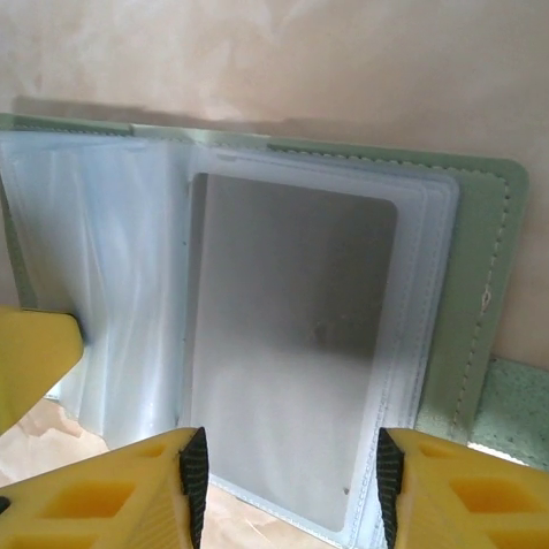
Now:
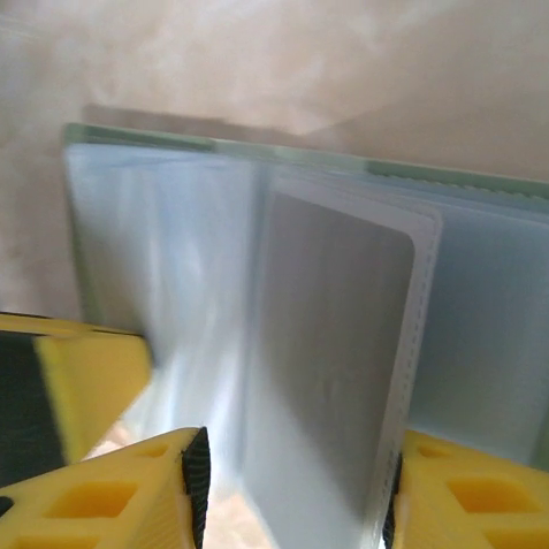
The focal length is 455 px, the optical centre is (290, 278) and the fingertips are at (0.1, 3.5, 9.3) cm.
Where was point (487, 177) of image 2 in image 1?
[369, 148]
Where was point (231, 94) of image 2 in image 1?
[149, 83]
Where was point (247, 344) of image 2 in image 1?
[175, 317]
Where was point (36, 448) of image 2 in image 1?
out of view
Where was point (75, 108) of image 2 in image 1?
[6, 101]
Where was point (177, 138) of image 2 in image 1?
[101, 125]
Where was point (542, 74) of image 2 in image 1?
[407, 56]
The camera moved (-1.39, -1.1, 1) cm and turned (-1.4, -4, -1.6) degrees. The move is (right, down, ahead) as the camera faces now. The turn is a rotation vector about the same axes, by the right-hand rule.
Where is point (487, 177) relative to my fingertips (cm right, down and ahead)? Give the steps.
Match in image 1: (369, 148)
Lens distortion: small
With the camera's turn undone = (369, 148) rotated by (1.4, 4, 1.6) degrees = (407, 137)
Disparity in x = 407 − 487 = -80 px
Pixels from centre = 407 − 290 = 117 px
Depth = (focal length × move right − pixels from centre × move ahead) ÷ disparity = (455 × (-1.39) − 117 × 1) ÷ (-80) = (-632.45 − 117) ÷ (-80) = -749.45 ÷ (-80) = 9.4 cm
Right of the camera = (x − centre x) × depth ÷ focal length = (487 − 290) × 9.4 ÷ 455 = 4.1 cm
Down from the camera = (y − centre y) × depth ÷ focal length = (177 − 278) × 9.4 ÷ 455 = -2.1 cm
From the fingertips = (right, down, depth) − fingertips = (4.1, -2.1, 9.4) − (0.1, 3.5, 9.3) = (4.0, -5.6, 0.1) cm
Between the fingers? no
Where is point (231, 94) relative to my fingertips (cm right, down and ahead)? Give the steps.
Match in image 1: (149, 83)
Lens distortion: small
With the camera's turn undone = (149, 83) rotated by (1.4, 4, 1.6) degrees = (187, 70)
Disparity in x = 187 − 231 = -44 px
Pixels from centre = 187 − 290 = -103 px
Depth = (focal length × move right − pixels from centre × move ahead) ÷ disparity = (455 × (-1.39) − (-103) × 1) ÷ (-44) = (-632.45 − (-103)) ÷ (-44) = -529.45 ÷ (-44) = 12.0 cm
Right of the camera = (x − centre x) × depth ÷ focal length = (231 − 290) × 12.0 ÷ 455 = -1.6 cm
Down from the camera = (y − centre y) × depth ÷ focal length = (94 − 278) × 12.0 ÷ 455 = -4.9 cm
From the fingertips = (right, down, depth) − fingertips = (-1.6, -4.9, 12.0) − (0.1, 3.5, 9.3) = (-1.7, -8.4, 2.7) cm
Between the fingers? no
